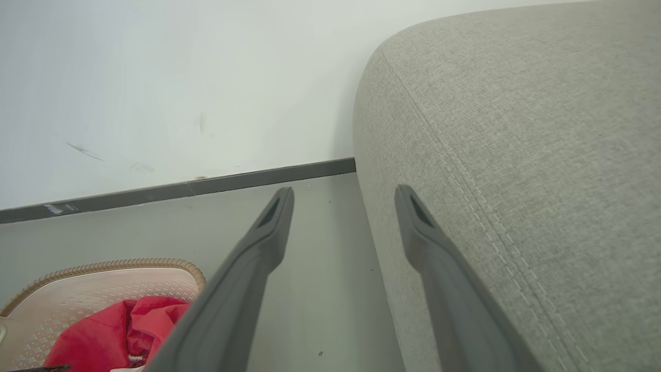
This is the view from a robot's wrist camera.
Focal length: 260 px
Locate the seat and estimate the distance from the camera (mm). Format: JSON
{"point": [516, 155], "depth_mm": 137}
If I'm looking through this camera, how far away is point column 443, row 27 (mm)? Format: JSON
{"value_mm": 264}
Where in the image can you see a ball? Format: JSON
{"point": null}
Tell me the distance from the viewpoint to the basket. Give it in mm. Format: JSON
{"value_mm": 324}
